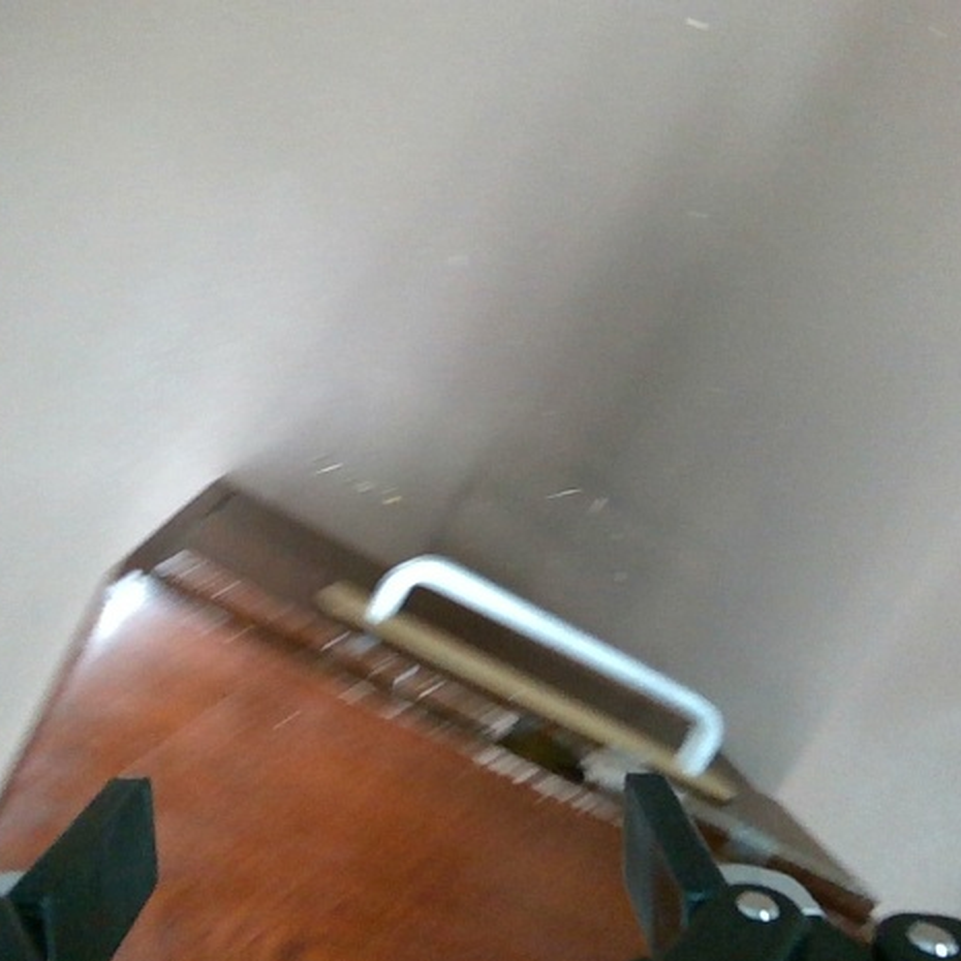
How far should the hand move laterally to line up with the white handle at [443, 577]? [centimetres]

right: 1.2

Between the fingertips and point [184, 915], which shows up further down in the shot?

point [184, 915]

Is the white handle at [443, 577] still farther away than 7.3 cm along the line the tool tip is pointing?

yes

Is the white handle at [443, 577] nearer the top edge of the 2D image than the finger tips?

yes

